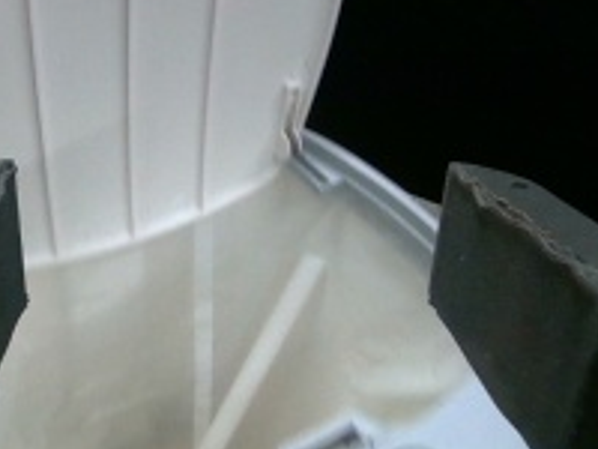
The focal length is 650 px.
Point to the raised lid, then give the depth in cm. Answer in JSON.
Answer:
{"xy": [124, 37], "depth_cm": 20.4}

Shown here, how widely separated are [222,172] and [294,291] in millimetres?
66

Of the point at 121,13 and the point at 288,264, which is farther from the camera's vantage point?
the point at 288,264

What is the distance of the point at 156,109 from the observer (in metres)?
0.231

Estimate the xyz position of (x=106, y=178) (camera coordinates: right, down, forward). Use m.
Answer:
(-0.072, -0.017, 0.234)

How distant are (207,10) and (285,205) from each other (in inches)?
3.81

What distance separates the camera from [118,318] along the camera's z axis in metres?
0.279

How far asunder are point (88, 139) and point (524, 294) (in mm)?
168

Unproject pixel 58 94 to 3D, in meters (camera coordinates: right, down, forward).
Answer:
(-0.078, -0.042, 0.201)

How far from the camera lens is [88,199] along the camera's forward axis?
0.234 m

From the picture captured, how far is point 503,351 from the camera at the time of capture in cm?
9.8

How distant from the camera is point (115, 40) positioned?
0.664 feet

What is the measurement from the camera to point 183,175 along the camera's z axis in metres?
0.258

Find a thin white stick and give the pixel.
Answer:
[243, 381]

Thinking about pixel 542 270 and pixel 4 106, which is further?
pixel 4 106

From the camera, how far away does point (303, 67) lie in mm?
260

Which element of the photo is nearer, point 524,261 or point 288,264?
point 524,261

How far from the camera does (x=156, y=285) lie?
28.0 centimetres

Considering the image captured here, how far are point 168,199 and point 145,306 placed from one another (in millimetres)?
54
